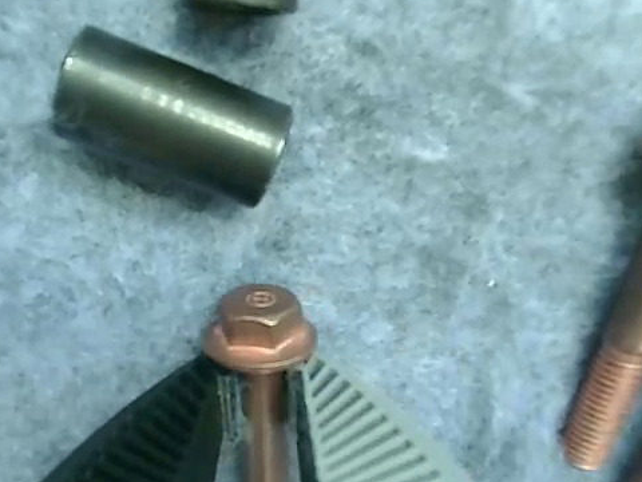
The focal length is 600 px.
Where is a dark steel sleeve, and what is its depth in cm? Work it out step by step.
Location: (135, 105)
Opposite edges: (60, 74), (277, 161)
Apparent span = sqrt((277 - 60)^2 + (161 - 74)^2) = 234 px
Actual span ≈ 3.4 cm
Depth = focal length * actual span / apparent span = 600 * 3.4 / 234 = 8.7 cm
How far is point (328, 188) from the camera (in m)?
0.111
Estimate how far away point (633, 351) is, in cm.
11.6
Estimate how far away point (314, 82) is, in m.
0.105
